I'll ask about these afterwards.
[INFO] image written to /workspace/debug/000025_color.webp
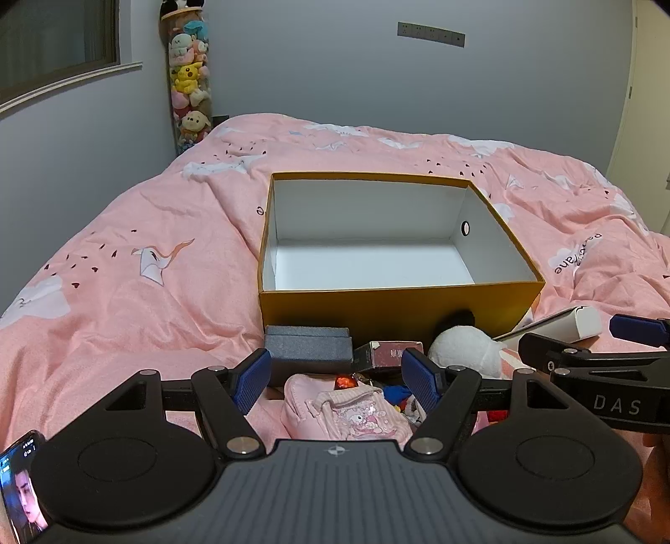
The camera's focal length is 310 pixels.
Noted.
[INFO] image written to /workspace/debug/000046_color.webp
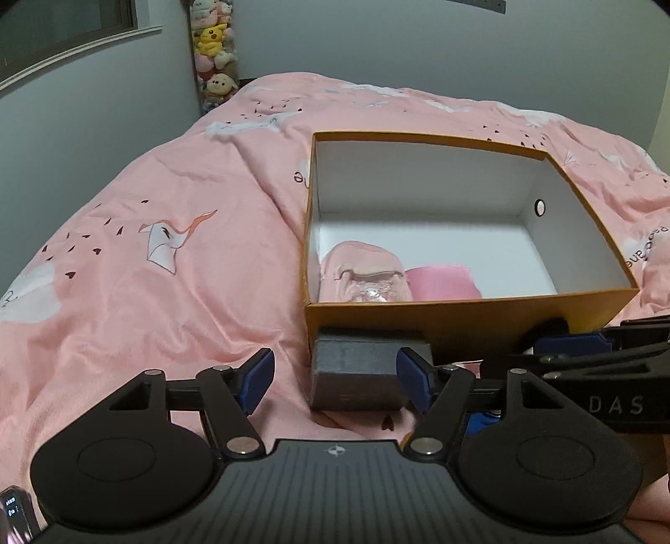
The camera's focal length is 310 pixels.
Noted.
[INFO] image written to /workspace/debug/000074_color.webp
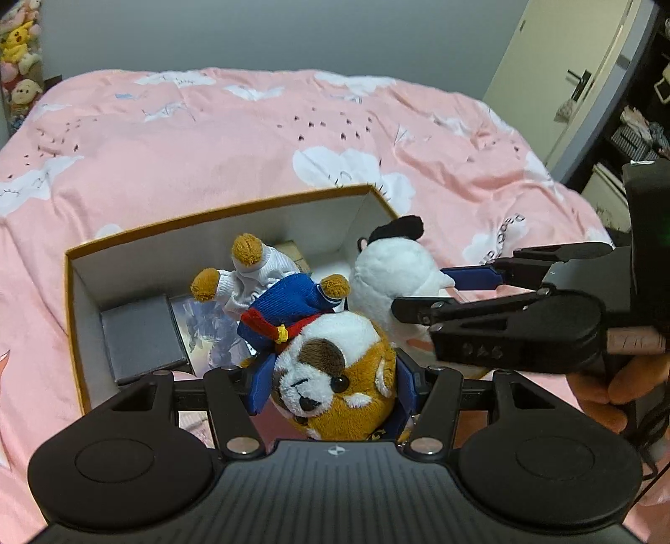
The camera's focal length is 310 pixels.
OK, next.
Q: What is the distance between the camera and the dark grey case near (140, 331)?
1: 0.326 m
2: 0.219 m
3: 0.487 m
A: 2
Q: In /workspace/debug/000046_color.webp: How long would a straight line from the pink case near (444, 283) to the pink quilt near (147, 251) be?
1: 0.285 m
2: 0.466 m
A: 1
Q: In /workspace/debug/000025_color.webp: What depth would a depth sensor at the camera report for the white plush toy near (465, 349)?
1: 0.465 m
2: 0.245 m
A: 2
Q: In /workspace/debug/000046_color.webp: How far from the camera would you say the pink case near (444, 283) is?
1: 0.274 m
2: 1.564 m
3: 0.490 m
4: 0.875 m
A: 1
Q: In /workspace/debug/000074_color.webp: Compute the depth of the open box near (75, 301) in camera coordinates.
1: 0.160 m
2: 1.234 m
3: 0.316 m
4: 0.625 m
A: 1
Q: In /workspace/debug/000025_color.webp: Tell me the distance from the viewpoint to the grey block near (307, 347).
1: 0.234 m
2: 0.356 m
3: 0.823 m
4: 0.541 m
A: 1
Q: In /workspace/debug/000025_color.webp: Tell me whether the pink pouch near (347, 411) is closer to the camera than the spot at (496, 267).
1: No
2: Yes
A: 2
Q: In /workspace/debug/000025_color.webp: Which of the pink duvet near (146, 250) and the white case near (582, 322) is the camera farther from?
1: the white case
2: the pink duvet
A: 2
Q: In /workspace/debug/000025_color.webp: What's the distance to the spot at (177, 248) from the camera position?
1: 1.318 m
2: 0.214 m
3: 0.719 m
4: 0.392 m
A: 4
